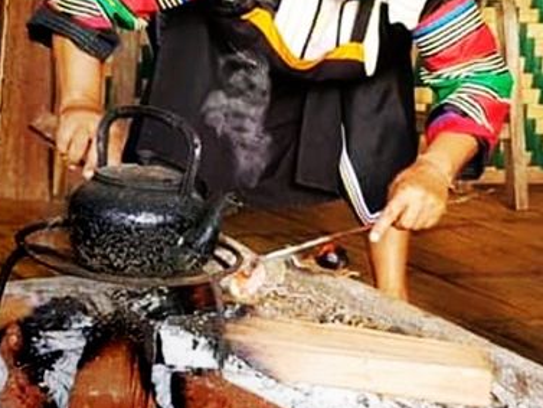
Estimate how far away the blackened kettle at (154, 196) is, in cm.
190.4
